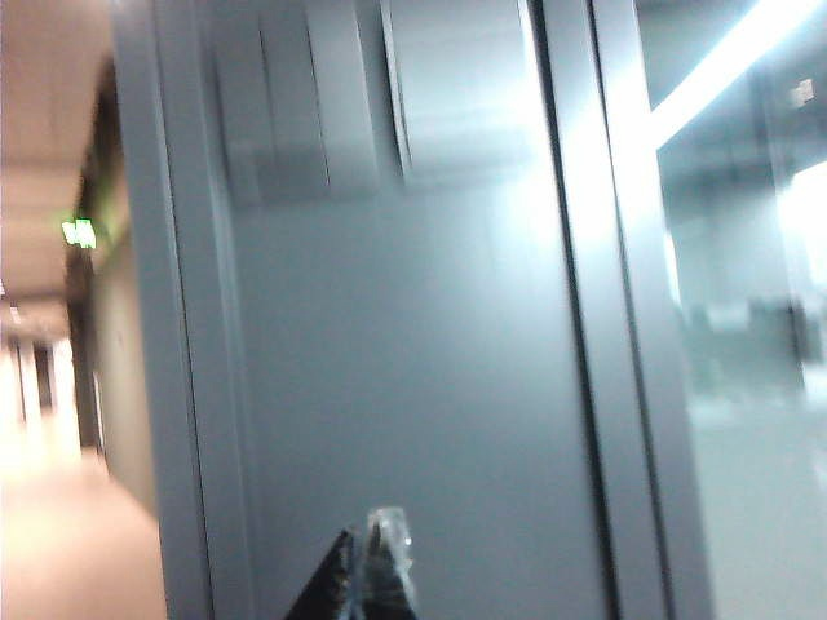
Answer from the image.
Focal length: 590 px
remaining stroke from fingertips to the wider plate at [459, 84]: 32 centimeters
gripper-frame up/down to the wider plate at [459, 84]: Up: 1 centimeter
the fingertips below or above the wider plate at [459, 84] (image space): Below
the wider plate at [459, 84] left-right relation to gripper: Right
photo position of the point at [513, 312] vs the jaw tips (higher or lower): Higher
